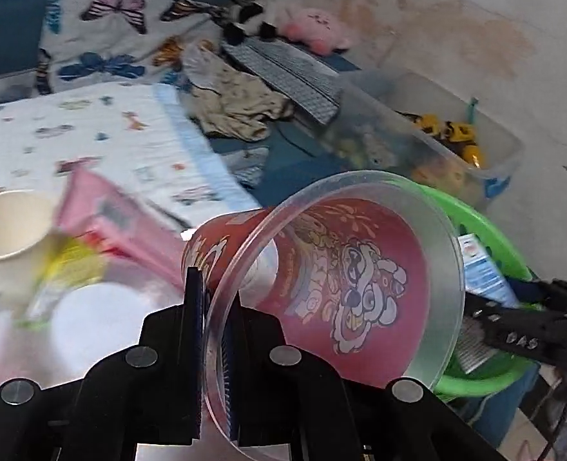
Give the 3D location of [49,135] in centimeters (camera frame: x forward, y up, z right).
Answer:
(42.1, 11.5, -28.9)

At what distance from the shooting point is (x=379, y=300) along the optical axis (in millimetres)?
152

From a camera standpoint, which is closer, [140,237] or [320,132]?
[140,237]

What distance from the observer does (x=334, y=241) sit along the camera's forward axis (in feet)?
0.509

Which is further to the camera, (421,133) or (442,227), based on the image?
(421,133)

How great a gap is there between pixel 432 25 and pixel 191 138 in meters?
0.836

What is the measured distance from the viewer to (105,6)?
944 millimetres

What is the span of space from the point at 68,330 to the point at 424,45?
43.35 inches

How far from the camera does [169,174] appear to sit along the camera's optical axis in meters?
0.415

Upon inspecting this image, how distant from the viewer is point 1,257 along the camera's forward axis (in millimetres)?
192

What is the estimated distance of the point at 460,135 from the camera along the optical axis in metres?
0.871

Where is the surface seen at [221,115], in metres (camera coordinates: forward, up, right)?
(1.063, 0.320, -0.169)

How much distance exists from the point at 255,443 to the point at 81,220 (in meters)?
0.207

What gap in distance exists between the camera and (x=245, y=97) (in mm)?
1105

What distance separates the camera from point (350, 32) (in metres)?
1.161

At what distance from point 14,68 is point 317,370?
4.224 feet

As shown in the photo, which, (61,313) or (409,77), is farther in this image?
(409,77)

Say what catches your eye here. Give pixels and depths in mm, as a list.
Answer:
- red printed plastic cup [328,290]: 160 mm
